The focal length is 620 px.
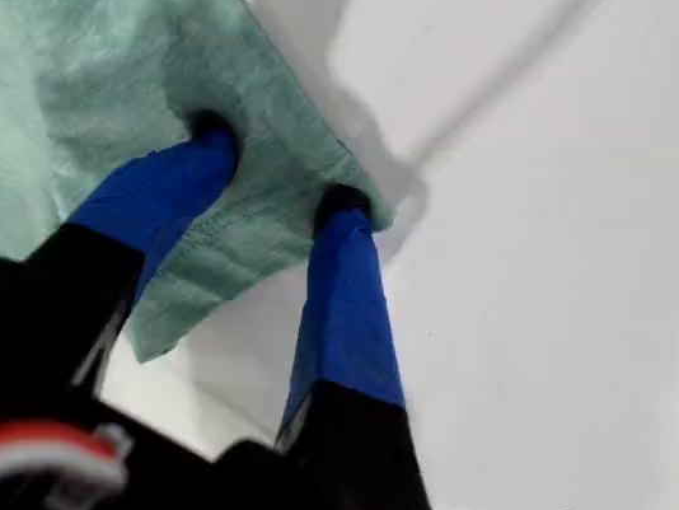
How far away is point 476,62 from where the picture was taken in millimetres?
153

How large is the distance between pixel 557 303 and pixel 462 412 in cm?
5.4

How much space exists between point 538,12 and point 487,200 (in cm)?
4.8

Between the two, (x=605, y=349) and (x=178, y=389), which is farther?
(x=178, y=389)

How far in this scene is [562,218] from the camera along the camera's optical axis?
0.169 metres

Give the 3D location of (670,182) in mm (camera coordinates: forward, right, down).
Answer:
(158, 81, -18)

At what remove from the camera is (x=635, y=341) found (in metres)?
0.184

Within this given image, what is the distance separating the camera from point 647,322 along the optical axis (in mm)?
179

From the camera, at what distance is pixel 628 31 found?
0.469ft

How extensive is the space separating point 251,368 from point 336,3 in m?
0.136

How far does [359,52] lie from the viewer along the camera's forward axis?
0.157 meters

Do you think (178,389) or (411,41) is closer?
(411,41)

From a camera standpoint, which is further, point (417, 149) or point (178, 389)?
point (178, 389)

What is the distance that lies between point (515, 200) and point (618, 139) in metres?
0.028

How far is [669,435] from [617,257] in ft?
0.223

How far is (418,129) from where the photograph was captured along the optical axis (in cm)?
16.4

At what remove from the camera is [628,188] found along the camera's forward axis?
6.33 inches

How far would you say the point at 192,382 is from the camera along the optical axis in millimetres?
246

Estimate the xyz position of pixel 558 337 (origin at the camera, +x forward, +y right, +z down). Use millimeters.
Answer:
(189, 65, 25)

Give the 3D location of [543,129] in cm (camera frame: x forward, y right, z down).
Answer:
(15.8, 5.1, -3.1)

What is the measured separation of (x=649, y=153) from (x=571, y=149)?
0.058 feet
